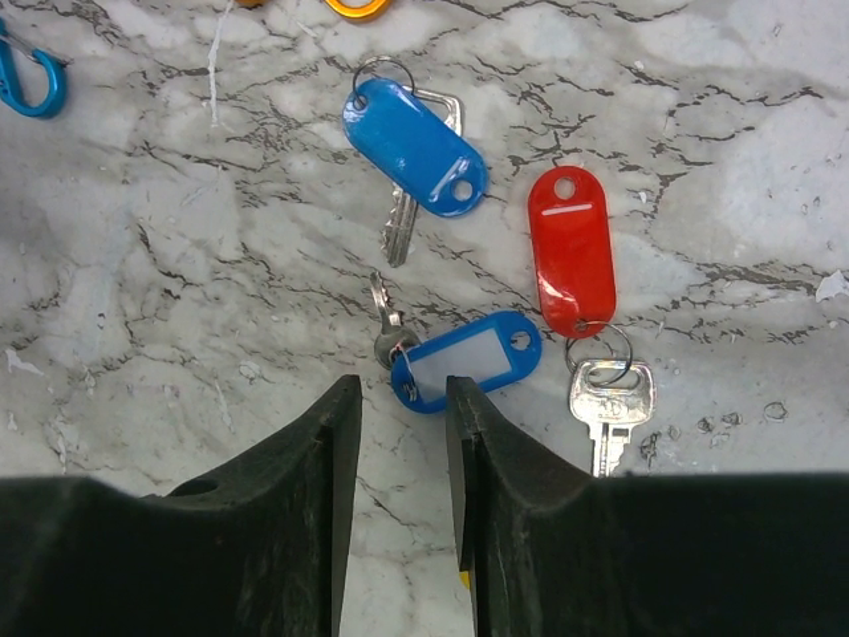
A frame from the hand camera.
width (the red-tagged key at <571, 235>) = 0.8 inches
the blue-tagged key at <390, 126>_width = 0.8 inches
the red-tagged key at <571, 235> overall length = 1.9 inches
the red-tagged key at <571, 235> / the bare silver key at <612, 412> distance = 2.1 inches
